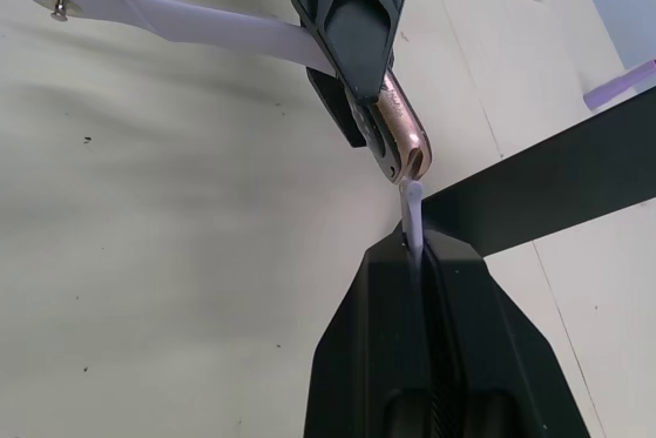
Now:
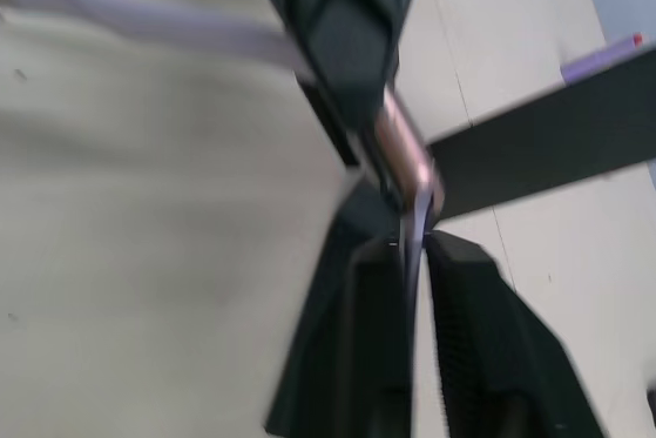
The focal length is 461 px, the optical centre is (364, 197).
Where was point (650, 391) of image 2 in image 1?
out of view
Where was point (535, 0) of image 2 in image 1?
[551, 33]
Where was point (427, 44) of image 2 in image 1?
[453, 77]
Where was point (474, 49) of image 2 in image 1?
[498, 81]
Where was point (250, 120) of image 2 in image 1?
[294, 154]
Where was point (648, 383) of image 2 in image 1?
out of view
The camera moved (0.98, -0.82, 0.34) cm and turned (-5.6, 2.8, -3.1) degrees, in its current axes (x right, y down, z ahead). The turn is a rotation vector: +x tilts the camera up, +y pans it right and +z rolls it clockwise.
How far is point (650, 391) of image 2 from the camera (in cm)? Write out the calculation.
Same point in image 1: out of view, so can't triangulate
Estimated depth ~ 42.0 cm
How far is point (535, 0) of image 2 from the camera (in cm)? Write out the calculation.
Same point in image 1: (551, 33)
Lens distortion: small
With the camera's turn undone = (551, 33) rotated by (5.6, -2.8, 3.1) degrees = (542, -6)
Parallax in x = 542 - 535 = 7 px, too small to triangulate
Estimated depth ~ 50.6 cm
